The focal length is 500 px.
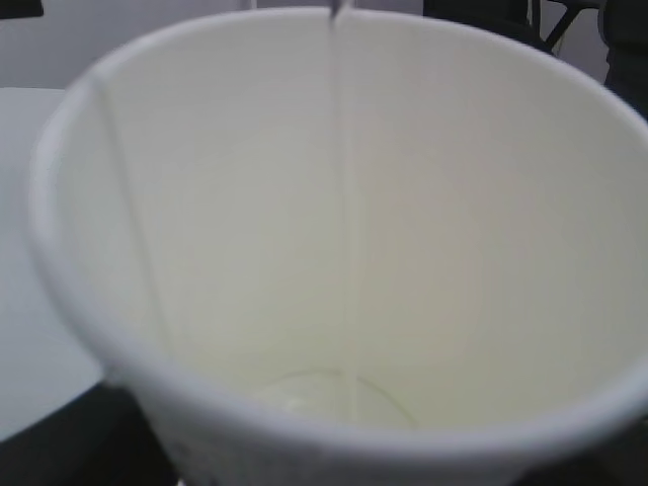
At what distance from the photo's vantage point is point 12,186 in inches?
16.17

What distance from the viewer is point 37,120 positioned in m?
0.523

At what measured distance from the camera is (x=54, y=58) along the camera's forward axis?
640 mm

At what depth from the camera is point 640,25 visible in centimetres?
31.7

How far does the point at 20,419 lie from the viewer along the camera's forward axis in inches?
9.21

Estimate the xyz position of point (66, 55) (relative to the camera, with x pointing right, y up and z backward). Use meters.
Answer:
(-0.331, 0.220, -0.645)

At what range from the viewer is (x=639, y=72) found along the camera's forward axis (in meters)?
0.331

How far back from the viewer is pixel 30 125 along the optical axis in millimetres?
515

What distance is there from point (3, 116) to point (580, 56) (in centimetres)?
224.5

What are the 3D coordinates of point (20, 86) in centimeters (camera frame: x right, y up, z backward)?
(-38.4, 17.7, -63.6)

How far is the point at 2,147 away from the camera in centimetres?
47.0

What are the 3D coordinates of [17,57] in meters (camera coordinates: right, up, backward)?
(-0.380, 0.210, -0.623)

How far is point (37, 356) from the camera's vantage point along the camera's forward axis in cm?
26.6

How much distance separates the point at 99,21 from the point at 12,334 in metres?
0.517

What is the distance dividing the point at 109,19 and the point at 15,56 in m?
0.125
